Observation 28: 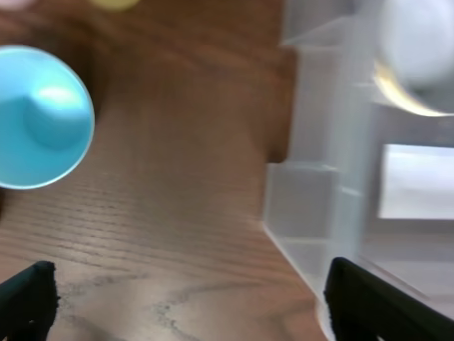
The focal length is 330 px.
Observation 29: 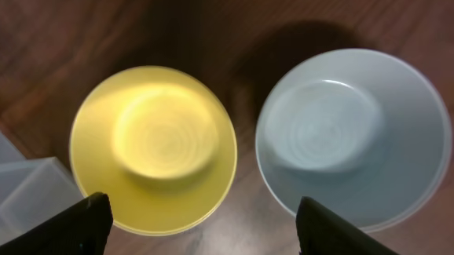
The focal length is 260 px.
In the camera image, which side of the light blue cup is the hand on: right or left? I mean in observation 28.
right
